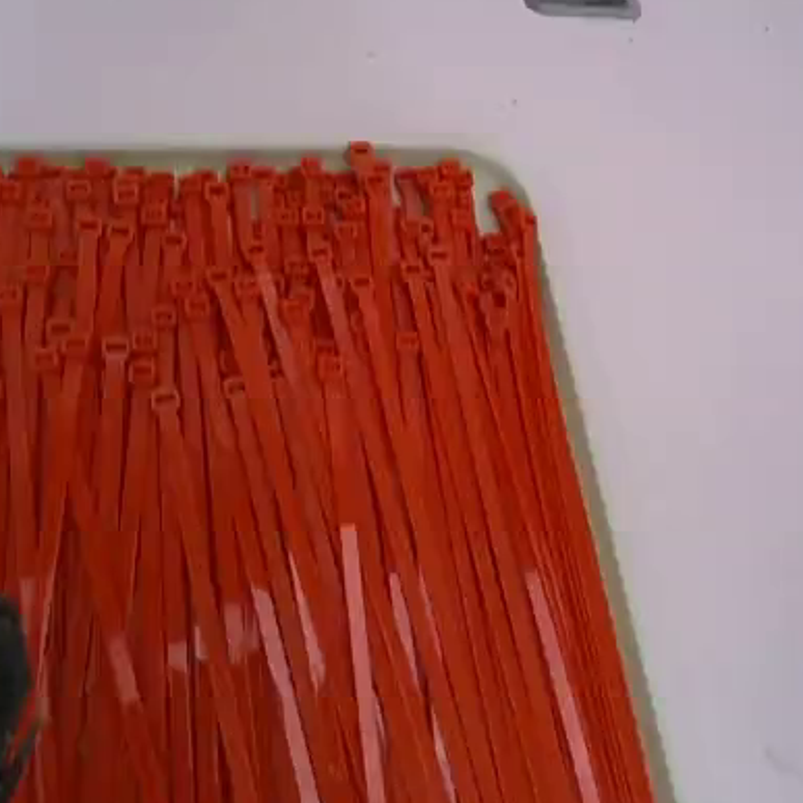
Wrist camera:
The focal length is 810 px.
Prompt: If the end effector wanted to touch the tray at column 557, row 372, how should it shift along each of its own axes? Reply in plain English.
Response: You'd move 0.055 m right, 0.082 m down and 0.215 m forward.

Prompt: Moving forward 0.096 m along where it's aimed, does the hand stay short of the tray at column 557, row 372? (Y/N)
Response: Y

